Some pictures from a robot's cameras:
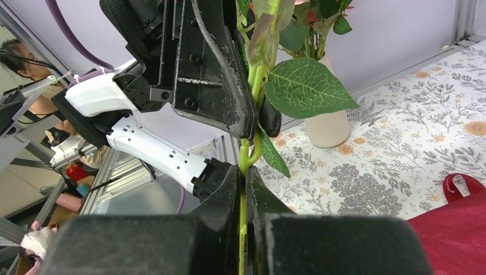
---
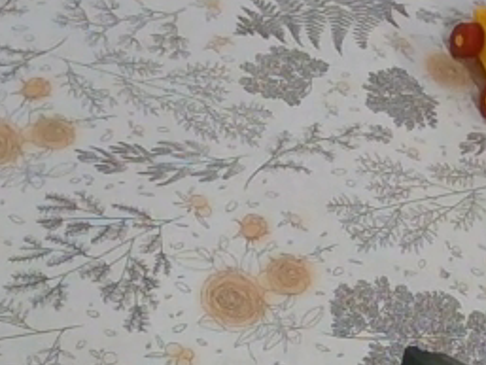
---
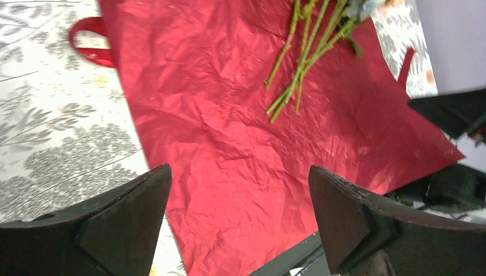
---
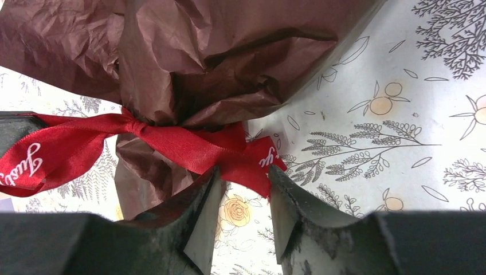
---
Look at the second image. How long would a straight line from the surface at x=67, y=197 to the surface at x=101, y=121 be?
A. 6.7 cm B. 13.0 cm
A

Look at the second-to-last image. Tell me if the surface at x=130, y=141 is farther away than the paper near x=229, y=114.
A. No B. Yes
A

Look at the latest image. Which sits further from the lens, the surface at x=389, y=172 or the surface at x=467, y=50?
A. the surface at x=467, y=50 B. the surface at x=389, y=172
B

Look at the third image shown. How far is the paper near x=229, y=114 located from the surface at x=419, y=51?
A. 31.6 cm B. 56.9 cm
B

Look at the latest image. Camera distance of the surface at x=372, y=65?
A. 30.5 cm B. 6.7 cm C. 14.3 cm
C

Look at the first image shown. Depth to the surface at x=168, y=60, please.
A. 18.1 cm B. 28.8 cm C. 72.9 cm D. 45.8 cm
A

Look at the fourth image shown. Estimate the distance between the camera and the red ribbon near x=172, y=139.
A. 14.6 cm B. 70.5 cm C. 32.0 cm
A

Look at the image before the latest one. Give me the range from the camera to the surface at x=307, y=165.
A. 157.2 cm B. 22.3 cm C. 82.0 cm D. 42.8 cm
D

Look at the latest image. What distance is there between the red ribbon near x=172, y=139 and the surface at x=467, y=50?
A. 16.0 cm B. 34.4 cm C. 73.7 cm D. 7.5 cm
A

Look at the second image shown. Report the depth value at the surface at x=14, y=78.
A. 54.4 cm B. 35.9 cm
A

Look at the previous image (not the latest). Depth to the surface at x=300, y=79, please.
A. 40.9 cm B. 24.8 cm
A

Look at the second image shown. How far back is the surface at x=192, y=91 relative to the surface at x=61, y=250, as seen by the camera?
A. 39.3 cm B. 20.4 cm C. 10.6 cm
C

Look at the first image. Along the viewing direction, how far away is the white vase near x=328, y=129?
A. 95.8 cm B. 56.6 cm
B

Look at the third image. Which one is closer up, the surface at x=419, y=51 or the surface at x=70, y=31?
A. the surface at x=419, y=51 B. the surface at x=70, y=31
B

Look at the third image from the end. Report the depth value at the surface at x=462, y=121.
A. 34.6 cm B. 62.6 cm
B

